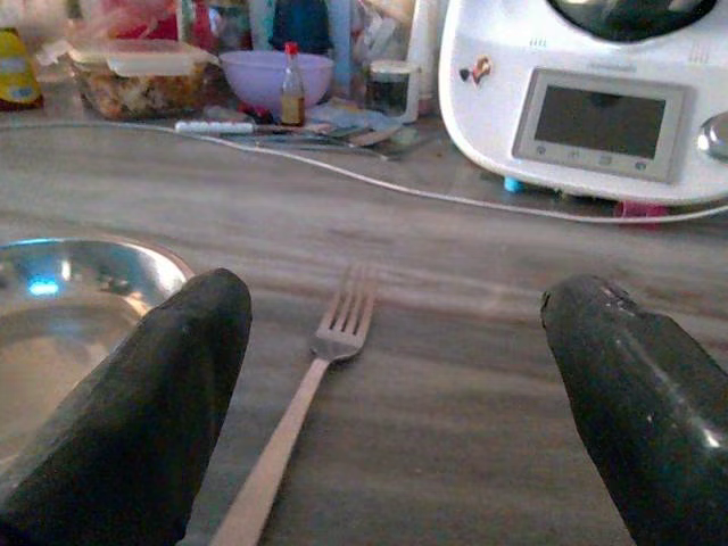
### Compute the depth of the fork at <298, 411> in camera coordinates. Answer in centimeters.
17.3 cm

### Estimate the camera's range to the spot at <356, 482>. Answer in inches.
5.9 in

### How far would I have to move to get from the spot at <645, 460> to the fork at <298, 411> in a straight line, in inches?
5.1 in

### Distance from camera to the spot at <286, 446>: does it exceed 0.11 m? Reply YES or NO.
YES

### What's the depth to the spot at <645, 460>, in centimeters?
6.5 cm

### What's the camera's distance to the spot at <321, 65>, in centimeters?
57.9 cm

